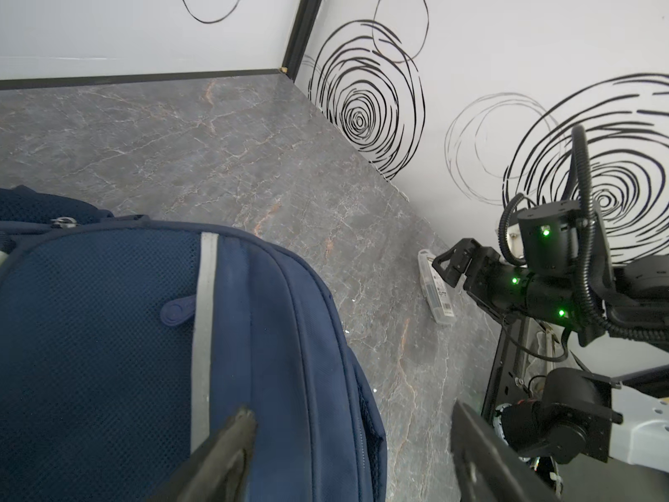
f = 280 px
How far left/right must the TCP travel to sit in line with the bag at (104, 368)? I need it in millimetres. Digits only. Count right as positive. -131
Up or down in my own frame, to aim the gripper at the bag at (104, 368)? down
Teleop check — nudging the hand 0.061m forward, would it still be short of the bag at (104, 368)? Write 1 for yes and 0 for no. 0
